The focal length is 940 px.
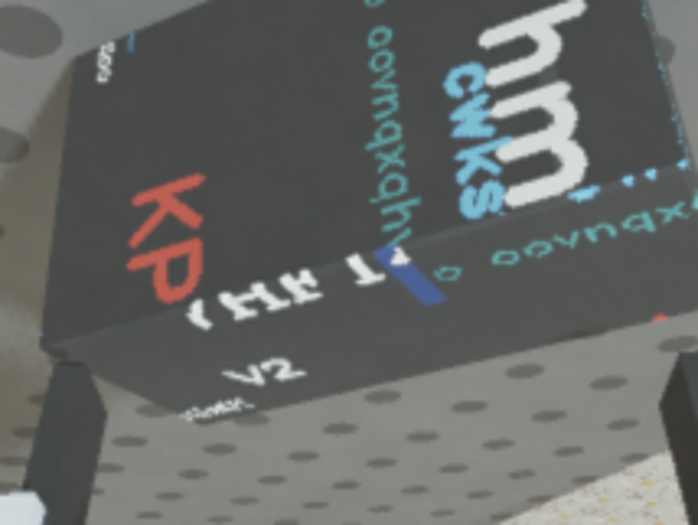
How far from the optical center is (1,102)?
18.5cm

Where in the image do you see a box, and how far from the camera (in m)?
(383, 161), 0.130 m

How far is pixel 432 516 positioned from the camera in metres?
0.508

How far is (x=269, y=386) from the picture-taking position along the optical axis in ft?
0.535

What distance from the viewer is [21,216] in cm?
22.3

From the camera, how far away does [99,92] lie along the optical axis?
6.51 inches

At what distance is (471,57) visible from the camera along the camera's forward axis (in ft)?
0.427

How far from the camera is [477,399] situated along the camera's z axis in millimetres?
350

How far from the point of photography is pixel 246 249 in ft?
0.442
